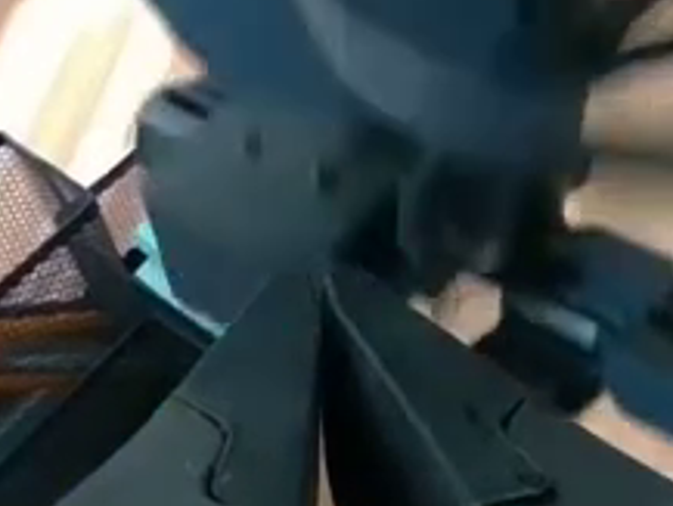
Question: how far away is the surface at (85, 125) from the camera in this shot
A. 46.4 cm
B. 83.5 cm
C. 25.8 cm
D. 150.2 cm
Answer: A

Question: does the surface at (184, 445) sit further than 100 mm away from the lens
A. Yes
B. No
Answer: B

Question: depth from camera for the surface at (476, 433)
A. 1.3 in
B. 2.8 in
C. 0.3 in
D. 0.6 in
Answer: B

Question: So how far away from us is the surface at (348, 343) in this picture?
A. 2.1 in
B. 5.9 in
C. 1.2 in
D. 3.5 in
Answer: D

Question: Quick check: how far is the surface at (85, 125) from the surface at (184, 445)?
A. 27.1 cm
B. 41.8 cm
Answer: B

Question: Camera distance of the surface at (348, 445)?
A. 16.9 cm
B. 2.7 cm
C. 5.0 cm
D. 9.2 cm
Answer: D

